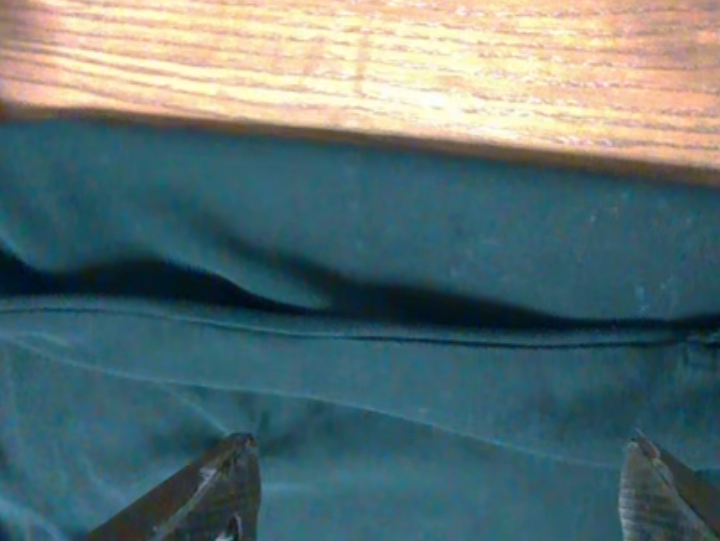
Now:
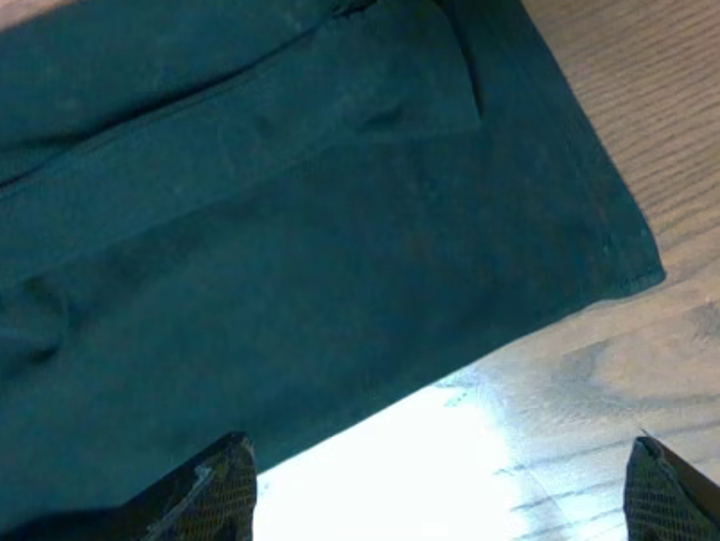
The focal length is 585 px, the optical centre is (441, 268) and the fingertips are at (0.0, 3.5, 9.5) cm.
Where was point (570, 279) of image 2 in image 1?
out of view
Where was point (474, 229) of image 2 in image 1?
out of view
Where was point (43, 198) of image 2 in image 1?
[286, 348]
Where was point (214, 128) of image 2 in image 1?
[494, 380]
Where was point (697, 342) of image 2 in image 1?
out of view
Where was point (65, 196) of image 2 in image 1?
[308, 356]
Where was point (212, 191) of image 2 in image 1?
[456, 427]
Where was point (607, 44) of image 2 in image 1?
out of view
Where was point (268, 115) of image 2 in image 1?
[558, 396]
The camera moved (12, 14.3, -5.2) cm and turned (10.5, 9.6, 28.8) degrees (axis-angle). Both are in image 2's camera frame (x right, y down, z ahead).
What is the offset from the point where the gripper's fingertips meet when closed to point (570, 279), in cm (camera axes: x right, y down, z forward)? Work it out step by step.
In image 1: out of view, so can't triangulate
Estimated depth ≈ 29.4 cm
Right of the camera = (x - centre x) · depth / focal length = (570 - 441) · 29.4 / 585 = 6.5 cm
Down from the camera = (y - centre y) · depth / focal length = (279 - 268) · 29.4 / 585 = 0.6 cm
From the fingertips = (right, down, depth) - fingertips = (6.5, 0.6, 29.4) - (0.0, 3.5, 9.5) = (6.5, -2.9, 19.9) cm
Is that point where the fingertips would close? no
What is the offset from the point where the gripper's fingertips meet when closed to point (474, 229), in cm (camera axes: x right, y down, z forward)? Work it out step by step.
In image 1: out of view, so can't triangulate
Estimated depth ≈ 29.2 cm
Right of the camera = (x - centre x) · depth / focal length = (474 - 441) · 29.2 / 585 = 1.6 cm
Down from the camera = (y - centre y) · depth / focal length = (229 - 268) · 29.2 / 585 = -1.9 cm
From the fingertips = (right, down, depth) - fingertips = (1.6, -1.9, 29.2) - (0.0, 3.5, 9.5) = (1.6, -5.4, 19.7) cm
Is that point where the fingertips would close? no
